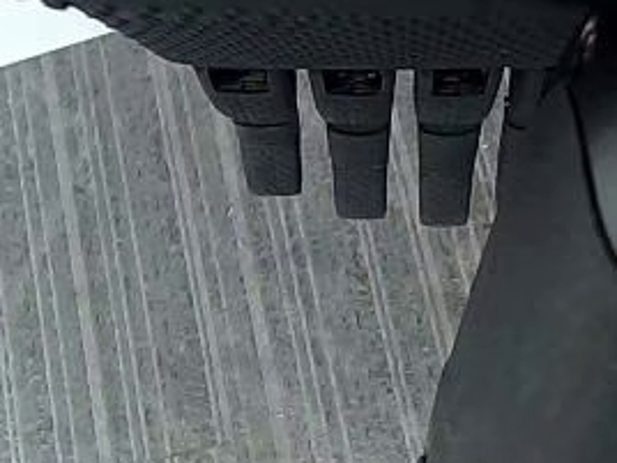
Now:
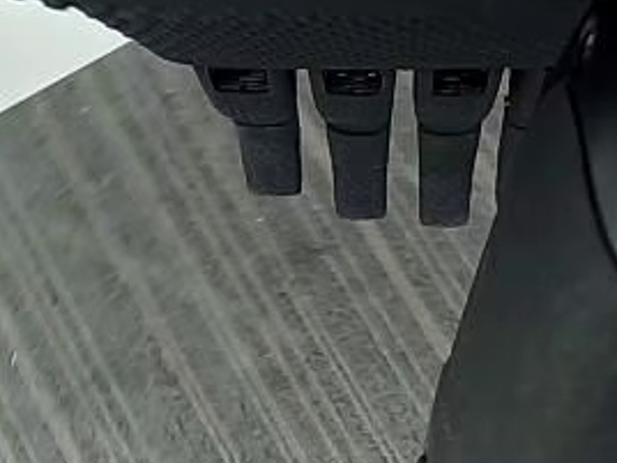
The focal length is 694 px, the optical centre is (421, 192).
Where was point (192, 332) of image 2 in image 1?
[388, 239]
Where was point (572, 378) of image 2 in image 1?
on the gripper
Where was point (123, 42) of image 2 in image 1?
out of view
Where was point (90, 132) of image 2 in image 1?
hidden
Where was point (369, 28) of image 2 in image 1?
on the gripper
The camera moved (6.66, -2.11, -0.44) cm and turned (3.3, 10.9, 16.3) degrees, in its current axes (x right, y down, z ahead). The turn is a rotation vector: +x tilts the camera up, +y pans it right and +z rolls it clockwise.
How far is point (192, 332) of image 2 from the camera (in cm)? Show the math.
Match in image 1: (388, 239)
Lens distortion: small
Without the rotation = (388, 239) rotated by (-3.3, -10.9, -16.3) degrees = (275, 307)
Parallax in x = 275 − 192 = 83 px
Pixels from centre = 275 − 421 = -146 px
Depth = (focal length × move right − pixels from centre × move ahead) ÷ parallax = (694 × 6.66 − (-146) × (-0.44)) ÷ 83 = (4622.04 − 64.24) ÷ 83 = 4557.8 ÷ 83 = 54.9 cm
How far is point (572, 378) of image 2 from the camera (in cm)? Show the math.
Match in image 1: it moves with the camera, so can't triangulate
Depth by eye ≈ 6.1 cm
